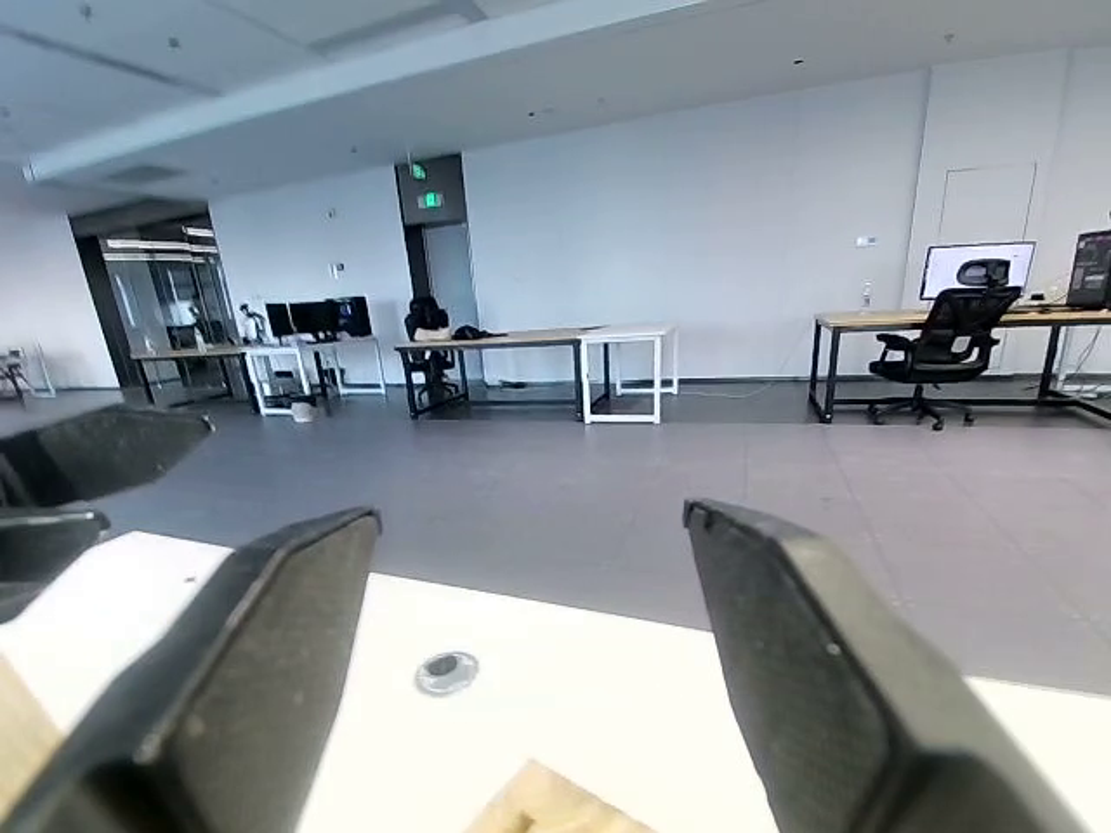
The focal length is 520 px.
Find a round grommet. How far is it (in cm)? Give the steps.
Pixel: (445, 675)
Endpoints: (415, 674), (476, 674)
Apparent size = 476 - 415 = 61 px
True size ≈ 5.0 cm
Distance from the camera = focal length · true size / apparent size = 520 · 5.0 / 61 = 42.6 cm
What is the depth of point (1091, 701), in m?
0.332
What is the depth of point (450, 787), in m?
0.333
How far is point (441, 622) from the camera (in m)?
0.482
